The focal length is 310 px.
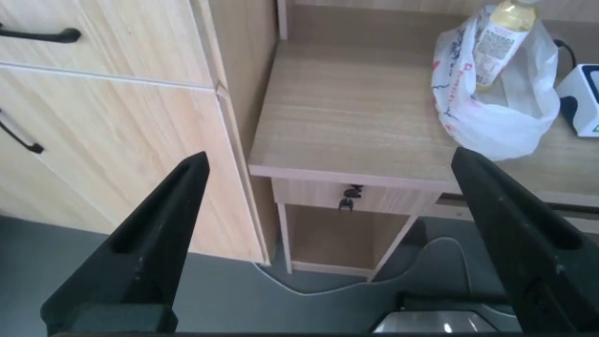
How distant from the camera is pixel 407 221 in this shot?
67.7 centimetres

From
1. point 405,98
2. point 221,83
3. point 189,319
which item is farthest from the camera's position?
point 189,319

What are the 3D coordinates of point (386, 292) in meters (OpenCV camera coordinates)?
(0.296, 0.426, 1.080)

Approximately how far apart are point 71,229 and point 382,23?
1.32 metres

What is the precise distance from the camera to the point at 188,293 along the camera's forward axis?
1.07m

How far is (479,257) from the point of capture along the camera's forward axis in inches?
45.28

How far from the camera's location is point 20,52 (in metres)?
0.43

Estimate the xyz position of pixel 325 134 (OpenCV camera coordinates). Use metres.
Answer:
(0.042, -0.057, 0.534)

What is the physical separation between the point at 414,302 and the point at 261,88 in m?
0.88

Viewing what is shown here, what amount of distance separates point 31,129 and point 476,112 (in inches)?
30.08

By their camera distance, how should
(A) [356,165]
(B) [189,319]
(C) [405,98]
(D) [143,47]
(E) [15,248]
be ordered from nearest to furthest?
(D) [143,47]
(A) [356,165]
(C) [405,98]
(B) [189,319]
(E) [15,248]

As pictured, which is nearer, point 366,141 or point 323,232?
point 366,141

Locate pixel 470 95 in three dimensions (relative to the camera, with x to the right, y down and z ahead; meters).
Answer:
(0.242, -0.103, 0.451)

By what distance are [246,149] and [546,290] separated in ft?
1.73

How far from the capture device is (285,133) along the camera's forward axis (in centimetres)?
53.4

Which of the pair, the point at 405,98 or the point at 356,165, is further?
the point at 405,98

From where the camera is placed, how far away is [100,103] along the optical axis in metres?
0.49

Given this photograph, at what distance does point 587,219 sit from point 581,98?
0.21m

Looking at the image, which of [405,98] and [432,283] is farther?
[432,283]

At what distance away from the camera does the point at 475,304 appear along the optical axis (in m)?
1.06

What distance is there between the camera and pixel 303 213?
3.640 feet

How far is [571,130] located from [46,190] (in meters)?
1.18

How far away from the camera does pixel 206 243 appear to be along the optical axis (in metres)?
0.97
